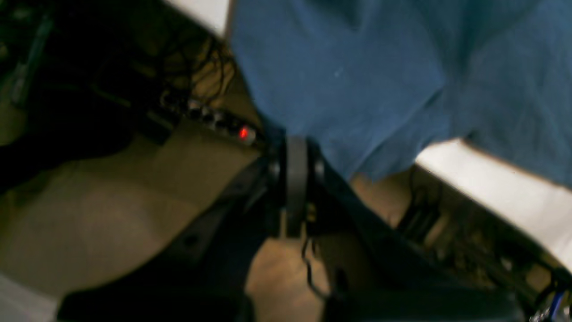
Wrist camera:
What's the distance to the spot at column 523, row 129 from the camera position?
About 19.2 cm
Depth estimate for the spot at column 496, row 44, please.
About 16.1 cm
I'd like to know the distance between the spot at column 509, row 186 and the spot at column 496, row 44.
About 13.1 cm
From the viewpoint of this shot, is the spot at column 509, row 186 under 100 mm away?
No
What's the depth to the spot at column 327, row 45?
About 15.0 cm
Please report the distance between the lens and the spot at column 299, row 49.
About 14.7 cm
